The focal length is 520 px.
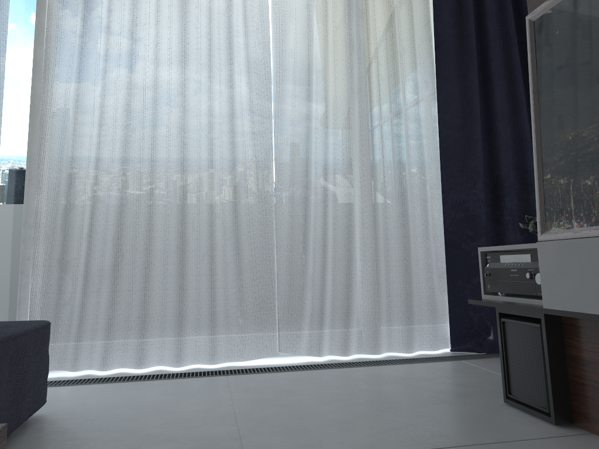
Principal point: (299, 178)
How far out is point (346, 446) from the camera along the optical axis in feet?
4.29

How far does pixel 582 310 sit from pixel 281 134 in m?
1.66

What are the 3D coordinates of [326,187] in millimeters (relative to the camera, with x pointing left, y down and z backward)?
(-139, 46, -2635)

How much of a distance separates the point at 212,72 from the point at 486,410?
6.30 feet

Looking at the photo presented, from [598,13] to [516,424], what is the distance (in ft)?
3.71

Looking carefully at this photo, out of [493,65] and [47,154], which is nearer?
[47,154]

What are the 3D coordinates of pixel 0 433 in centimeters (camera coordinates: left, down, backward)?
(22, 19, -38)

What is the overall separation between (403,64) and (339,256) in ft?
3.74

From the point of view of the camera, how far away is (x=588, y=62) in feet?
4.43

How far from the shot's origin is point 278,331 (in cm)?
248

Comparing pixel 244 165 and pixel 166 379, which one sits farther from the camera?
pixel 244 165

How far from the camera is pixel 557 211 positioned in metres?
1.44

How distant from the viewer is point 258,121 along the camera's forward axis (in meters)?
2.65

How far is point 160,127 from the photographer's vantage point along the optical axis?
8.38 feet

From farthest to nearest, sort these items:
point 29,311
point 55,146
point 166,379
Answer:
1. point 55,146
2. point 29,311
3. point 166,379

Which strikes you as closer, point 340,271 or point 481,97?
point 340,271

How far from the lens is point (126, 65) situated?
255 centimetres

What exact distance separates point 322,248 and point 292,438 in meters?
1.26

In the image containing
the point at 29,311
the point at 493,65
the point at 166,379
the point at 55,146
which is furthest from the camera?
the point at 493,65

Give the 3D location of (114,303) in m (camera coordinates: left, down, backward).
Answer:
(0.84, 0.57, -2.35)

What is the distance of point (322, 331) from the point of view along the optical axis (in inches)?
98.7

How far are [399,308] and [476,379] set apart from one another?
0.64m

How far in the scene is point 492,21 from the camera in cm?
297
